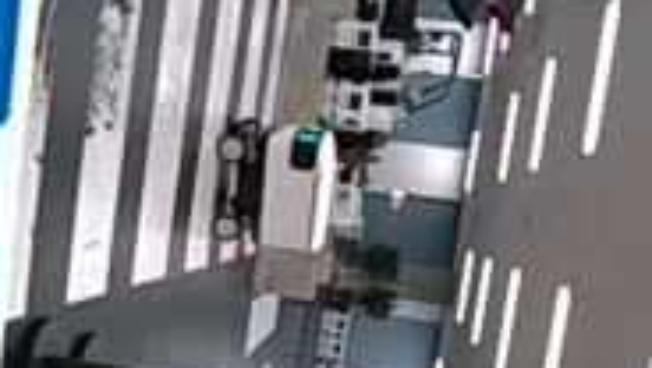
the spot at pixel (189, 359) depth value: 469 centimetres
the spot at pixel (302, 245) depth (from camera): 491 centimetres
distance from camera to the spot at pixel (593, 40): 731 centimetres
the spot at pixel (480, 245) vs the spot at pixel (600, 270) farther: The spot at pixel (480, 245)
